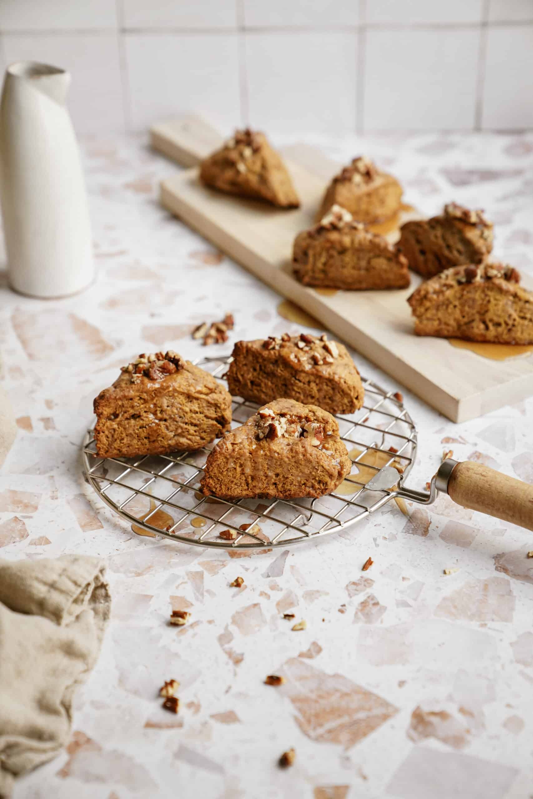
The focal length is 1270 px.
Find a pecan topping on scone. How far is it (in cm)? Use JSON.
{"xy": [154, 366], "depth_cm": 80.5}
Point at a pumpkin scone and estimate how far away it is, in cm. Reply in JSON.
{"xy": [278, 455], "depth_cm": 74.9}
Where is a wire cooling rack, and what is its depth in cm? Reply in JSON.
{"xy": [255, 519], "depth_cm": 76.6}
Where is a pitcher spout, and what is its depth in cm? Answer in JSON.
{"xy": [42, 78], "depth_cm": 92.3}
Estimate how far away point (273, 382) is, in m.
0.839
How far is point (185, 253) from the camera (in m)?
1.077
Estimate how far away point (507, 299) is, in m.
0.894
